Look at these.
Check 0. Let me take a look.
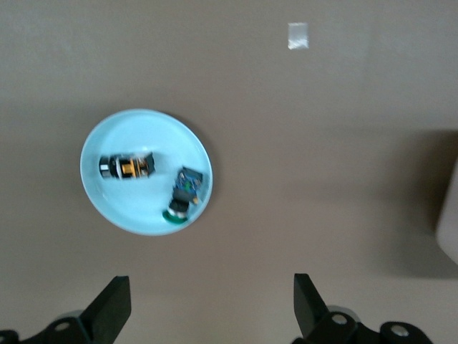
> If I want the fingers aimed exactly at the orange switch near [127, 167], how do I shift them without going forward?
0.129 m left; 0.055 m up.
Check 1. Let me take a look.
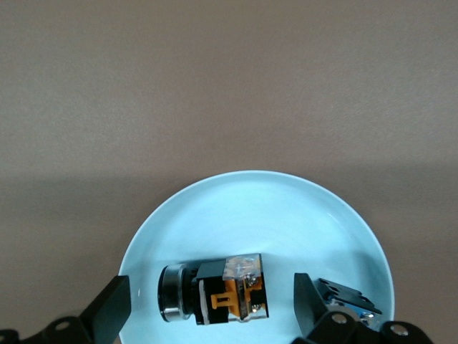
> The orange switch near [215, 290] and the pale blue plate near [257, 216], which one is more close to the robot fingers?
The orange switch.
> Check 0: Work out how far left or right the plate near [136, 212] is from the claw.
0.136 m left.
